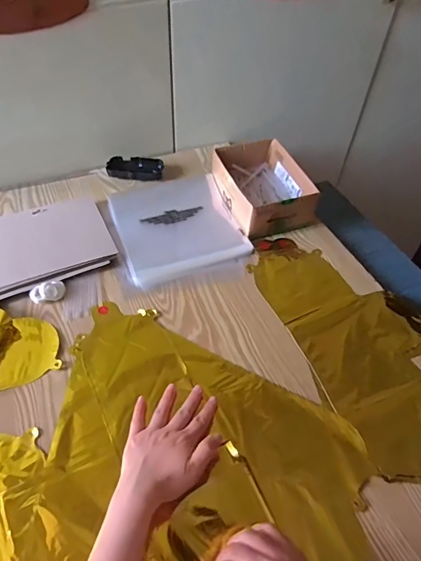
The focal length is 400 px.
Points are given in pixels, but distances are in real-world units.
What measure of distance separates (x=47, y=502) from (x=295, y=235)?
0.551m

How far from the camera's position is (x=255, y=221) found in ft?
2.214

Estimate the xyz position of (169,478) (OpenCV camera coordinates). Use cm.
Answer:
(-4.1, 20.0, 38.8)

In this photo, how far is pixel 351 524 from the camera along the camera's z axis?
0.416 metres

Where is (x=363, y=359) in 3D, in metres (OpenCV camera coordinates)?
(0.205, 0.109, 0.552)

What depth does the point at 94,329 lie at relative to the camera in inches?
22.38

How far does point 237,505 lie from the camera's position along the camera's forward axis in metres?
0.403

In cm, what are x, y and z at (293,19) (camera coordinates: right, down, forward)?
(15.6, -49.6, 83.0)

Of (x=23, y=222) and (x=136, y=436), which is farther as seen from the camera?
(x=23, y=222)

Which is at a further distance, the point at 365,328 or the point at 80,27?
the point at 80,27

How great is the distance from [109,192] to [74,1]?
11.67 inches

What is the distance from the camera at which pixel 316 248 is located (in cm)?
70.2

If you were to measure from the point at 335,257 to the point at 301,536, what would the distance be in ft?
1.408

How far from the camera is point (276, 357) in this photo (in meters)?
0.552

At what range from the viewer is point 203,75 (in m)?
0.825

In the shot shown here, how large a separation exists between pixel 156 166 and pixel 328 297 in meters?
0.430

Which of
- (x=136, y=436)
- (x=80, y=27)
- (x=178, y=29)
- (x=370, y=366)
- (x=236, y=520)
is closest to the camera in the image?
(x=236, y=520)

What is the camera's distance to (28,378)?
513 mm

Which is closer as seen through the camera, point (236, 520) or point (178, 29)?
point (236, 520)

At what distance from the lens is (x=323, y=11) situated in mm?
840

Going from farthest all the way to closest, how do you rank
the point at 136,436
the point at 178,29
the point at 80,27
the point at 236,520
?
the point at 178,29
the point at 80,27
the point at 136,436
the point at 236,520

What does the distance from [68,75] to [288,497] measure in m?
0.742

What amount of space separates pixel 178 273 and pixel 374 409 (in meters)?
0.340
